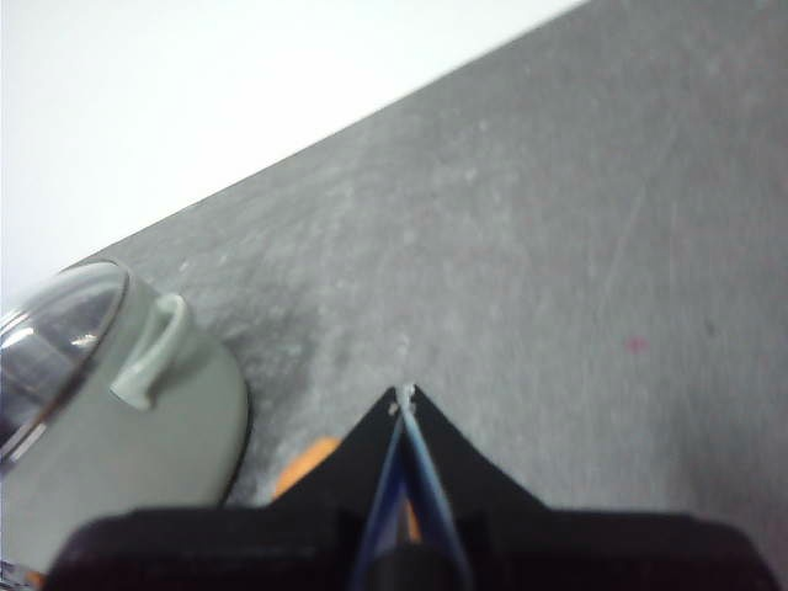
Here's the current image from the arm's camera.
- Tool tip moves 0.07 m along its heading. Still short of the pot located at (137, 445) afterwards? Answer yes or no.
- yes
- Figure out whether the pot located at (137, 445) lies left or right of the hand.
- My answer: left.
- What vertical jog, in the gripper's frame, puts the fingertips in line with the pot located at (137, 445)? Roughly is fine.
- Go 0.12 m down.
